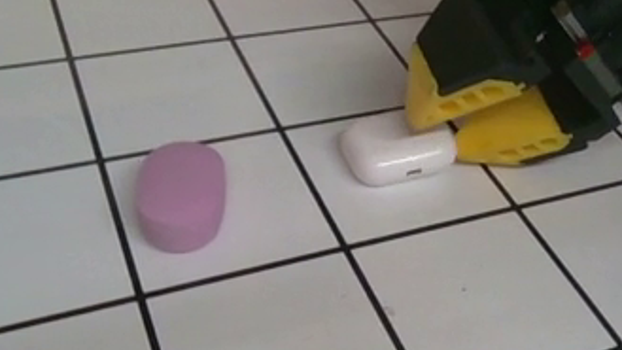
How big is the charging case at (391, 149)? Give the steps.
Physical size: about 6.1 cm
Opposite edges: (344, 160), (453, 136)
Apparent size = sqrt((453 - 344)^2 + (160 - 136)^2) = 112 px
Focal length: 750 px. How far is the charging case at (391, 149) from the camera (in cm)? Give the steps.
Depth = focal length * physical size / apparent size = 750 * 6.1 / 112 = 40.8 cm
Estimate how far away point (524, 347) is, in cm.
34.3
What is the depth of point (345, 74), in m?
0.47
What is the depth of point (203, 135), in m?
0.42
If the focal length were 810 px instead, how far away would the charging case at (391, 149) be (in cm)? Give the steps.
Depth = focal length * physical size / apparent size = 810 * 6.1 / 112 = 44.1 cm
